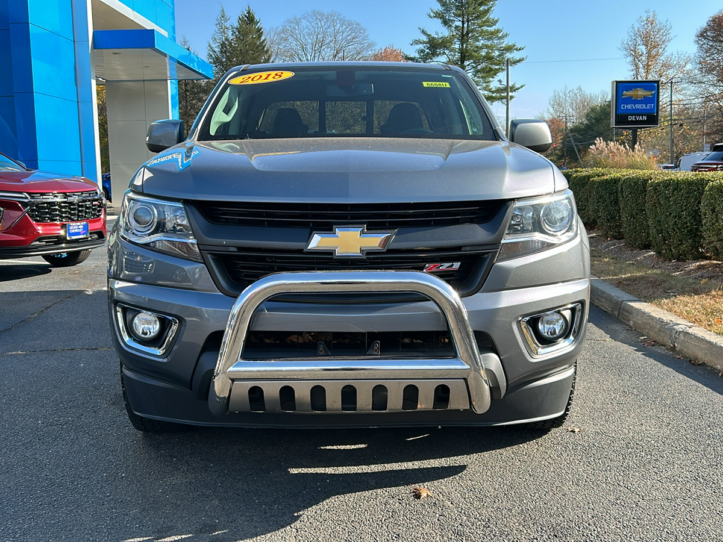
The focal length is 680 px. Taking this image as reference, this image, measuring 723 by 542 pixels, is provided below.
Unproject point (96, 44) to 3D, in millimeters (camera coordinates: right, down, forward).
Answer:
(-6973, -5944, 17859)

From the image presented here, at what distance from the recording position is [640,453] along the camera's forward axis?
304 cm

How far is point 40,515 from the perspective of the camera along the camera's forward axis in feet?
8.04

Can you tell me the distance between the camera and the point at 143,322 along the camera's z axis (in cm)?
251

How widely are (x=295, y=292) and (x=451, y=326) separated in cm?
52

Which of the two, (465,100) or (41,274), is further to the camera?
(41,274)

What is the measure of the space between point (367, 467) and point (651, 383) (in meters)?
2.06

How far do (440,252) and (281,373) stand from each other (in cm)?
72

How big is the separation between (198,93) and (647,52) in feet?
118

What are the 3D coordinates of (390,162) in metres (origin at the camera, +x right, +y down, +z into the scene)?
(0.11, -0.42, 2.63)

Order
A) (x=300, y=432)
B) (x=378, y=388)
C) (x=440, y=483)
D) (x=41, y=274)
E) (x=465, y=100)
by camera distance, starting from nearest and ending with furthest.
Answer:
(x=378, y=388), (x=440, y=483), (x=300, y=432), (x=465, y=100), (x=41, y=274)

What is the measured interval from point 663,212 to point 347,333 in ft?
21.9

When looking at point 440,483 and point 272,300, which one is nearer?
point 272,300

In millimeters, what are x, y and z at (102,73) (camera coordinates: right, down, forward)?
(-8182, -6239, 21496)

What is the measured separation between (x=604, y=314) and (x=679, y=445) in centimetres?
312

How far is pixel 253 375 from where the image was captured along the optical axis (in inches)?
87.7

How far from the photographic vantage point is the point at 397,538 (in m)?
2.32

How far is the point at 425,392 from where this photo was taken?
2.29 metres

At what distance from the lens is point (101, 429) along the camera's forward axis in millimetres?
3266

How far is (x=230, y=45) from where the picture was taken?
56115mm

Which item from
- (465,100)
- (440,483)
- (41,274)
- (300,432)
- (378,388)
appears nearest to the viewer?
(378,388)

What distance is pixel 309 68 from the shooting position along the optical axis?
419 centimetres

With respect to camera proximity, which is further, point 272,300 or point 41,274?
point 41,274
